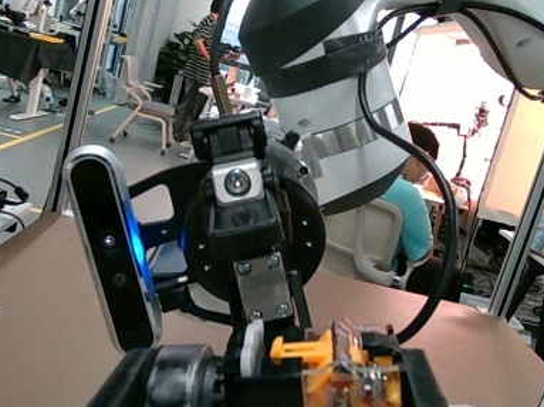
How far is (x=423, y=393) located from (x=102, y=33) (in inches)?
51.24

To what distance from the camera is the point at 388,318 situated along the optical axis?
4.297 ft

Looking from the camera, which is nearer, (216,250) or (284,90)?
(216,250)

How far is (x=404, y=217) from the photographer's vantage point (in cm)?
212.8

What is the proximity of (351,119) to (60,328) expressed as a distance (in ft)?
2.296

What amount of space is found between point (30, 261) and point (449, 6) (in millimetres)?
972

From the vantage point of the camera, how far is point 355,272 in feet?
6.899

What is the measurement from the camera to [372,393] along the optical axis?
13.2 cm

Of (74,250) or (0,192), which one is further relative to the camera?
(0,192)

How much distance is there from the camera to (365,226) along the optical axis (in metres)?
2.077

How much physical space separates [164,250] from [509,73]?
372 mm

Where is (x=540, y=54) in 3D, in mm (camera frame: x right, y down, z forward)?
(245, -136, 476)

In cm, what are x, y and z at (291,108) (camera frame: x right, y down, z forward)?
(1.6, -7.7, 44.2)

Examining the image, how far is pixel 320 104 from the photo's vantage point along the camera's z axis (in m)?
0.434

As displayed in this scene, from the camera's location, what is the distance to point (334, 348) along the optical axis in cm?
14.1

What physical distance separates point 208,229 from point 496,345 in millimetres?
1231

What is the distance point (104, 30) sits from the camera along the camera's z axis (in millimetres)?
1279

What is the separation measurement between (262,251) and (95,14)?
3.838 feet

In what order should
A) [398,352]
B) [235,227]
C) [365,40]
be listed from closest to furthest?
1. [398,352]
2. [235,227]
3. [365,40]

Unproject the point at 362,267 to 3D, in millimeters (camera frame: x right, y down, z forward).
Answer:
(344, 238, 2072)

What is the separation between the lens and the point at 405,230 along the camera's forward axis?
2148 mm

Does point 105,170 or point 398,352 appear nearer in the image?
point 398,352

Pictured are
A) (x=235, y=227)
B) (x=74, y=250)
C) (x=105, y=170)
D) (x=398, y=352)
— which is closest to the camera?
(x=398, y=352)
